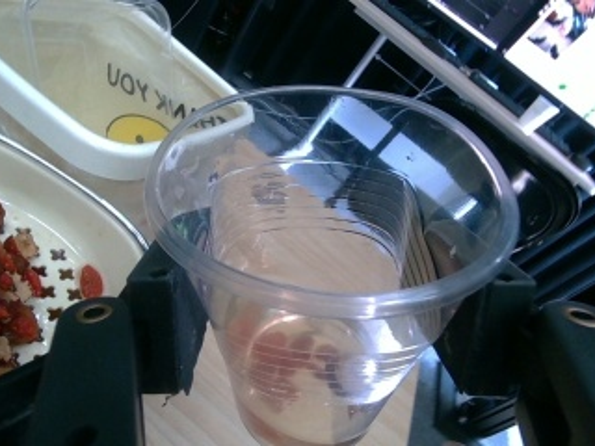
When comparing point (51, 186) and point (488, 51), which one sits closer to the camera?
point (51, 186)

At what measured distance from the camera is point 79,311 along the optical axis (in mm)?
66

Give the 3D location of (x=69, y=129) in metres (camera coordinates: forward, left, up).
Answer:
(0.175, 0.103, 0.043)

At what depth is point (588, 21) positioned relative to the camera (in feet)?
4.766

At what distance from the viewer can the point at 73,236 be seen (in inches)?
7.34

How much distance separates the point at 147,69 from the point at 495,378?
323mm

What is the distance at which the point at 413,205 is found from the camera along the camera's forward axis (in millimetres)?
124

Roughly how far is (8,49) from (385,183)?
0.888 ft

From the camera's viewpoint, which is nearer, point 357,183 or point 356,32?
point 357,183

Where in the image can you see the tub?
(62, 103)

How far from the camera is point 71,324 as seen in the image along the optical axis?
0.205 feet

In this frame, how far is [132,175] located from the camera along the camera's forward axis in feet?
0.635

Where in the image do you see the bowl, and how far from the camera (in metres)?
(15,186), 0.179 metres

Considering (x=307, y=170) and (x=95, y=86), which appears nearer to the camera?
(x=307, y=170)

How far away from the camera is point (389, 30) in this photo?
136.4cm

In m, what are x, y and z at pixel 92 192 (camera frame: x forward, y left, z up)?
(0.184, 0.097, 0.014)

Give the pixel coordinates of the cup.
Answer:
(331, 242)

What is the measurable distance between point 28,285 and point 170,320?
0.121 meters

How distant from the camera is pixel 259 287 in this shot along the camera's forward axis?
62 millimetres

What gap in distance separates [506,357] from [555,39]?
1802mm
